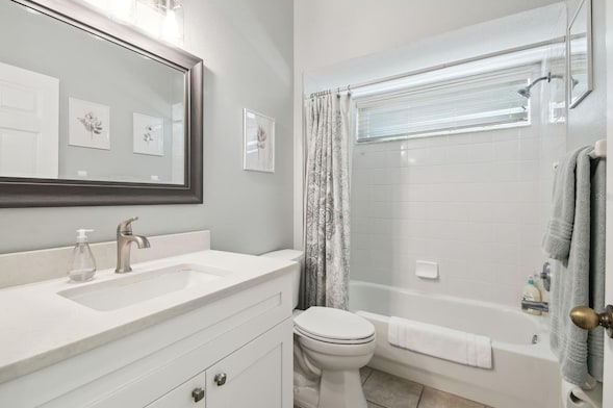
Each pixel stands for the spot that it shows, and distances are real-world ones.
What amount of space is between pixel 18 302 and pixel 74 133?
1.93 ft

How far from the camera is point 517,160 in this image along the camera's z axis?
7.02 ft

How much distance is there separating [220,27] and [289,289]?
4.88ft

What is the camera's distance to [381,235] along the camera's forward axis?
2671 mm

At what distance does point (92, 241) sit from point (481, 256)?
2.50m

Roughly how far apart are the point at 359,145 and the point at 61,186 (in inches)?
90.9

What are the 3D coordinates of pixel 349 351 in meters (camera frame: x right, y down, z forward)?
(0.21, 0.73, 1.44)

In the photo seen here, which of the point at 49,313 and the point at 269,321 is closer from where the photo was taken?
the point at 49,313

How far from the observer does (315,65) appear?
2133 millimetres

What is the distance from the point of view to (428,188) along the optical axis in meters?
2.45

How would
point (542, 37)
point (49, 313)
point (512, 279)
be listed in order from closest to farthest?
point (49, 313) → point (542, 37) → point (512, 279)

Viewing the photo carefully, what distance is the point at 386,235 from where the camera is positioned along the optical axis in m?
2.64

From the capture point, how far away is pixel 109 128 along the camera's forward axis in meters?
1.11

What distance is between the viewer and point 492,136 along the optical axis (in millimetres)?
2223

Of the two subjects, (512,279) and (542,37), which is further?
(512,279)

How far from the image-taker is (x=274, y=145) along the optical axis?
2.02m

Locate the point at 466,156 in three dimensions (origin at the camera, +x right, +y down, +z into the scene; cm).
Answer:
(129, -38, 231)

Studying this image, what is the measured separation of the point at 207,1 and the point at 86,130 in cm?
99

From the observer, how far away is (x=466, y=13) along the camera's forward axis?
64.5 inches

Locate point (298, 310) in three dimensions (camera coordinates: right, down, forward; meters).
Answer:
(-0.06, 0.75, 2.01)

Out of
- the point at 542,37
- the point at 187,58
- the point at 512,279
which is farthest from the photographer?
the point at 512,279

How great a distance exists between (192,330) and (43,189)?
70 cm

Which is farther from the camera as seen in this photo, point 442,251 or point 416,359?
point 442,251
